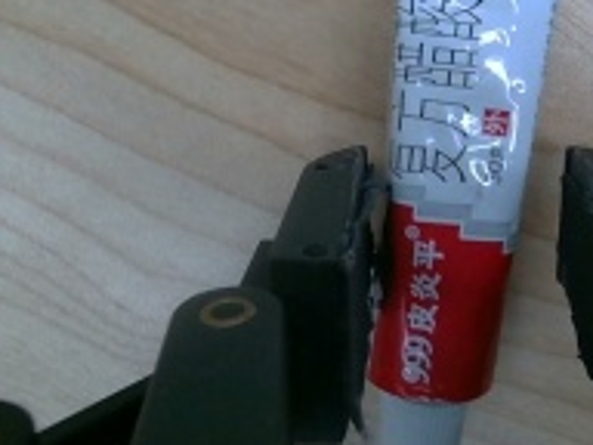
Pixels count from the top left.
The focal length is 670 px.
**Find the distance between the surface at (443,440) and the camera.**
9.3 centimeters.

**Under 30 centimeters from the camera, the surface at (143,196)? Yes or no?**
Yes.

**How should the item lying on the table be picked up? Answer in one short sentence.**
Grip it gently by its sides so the contents aren't squeezed out.

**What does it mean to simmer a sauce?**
Cook it gently just below boiling

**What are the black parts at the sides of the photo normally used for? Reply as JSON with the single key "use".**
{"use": "gripping and holding objects"}

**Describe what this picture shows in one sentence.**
A red and white tube with Chinese writing lies on a light wooden surface between the black jaws of a gripper.

